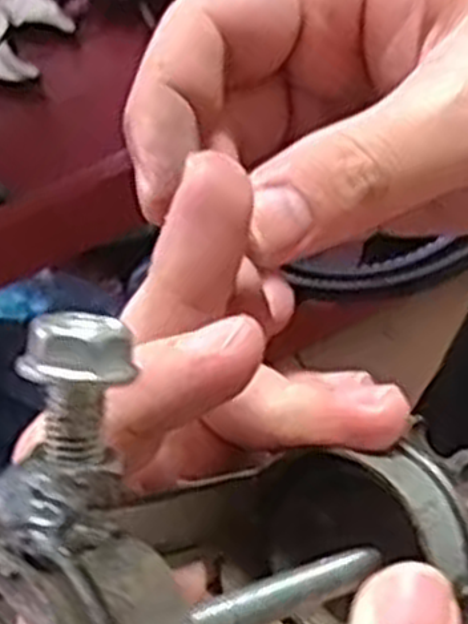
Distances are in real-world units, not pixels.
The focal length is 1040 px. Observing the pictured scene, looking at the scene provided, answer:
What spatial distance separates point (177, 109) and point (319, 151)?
0.028 metres

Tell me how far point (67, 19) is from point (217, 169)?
560 millimetres

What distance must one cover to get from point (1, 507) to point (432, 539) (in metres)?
0.085

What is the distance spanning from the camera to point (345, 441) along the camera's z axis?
0.615 ft

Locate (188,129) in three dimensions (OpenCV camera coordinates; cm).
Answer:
(-0.9, -3.4, 20.4)

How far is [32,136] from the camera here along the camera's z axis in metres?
0.689

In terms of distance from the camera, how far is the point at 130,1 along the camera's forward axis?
2.300 feet

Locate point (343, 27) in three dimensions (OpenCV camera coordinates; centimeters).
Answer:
(2.2, -5.7, 21.9)

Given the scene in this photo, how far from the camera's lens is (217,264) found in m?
0.177

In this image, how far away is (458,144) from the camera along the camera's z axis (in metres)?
0.205

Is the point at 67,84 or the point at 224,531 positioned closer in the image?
the point at 224,531

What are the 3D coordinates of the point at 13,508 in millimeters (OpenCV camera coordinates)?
(-27, 24, 124)

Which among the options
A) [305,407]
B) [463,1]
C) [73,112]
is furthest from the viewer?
[73,112]

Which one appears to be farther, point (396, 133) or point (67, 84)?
point (67, 84)

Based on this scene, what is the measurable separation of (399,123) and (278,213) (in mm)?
29

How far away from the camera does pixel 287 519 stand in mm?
216

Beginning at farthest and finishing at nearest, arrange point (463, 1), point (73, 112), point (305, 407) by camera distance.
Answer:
point (73, 112) → point (463, 1) → point (305, 407)

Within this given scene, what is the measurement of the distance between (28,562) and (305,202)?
104mm

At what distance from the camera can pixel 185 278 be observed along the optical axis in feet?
0.578

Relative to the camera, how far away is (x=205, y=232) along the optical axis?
6.93 inches

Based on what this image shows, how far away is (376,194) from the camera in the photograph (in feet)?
0.666
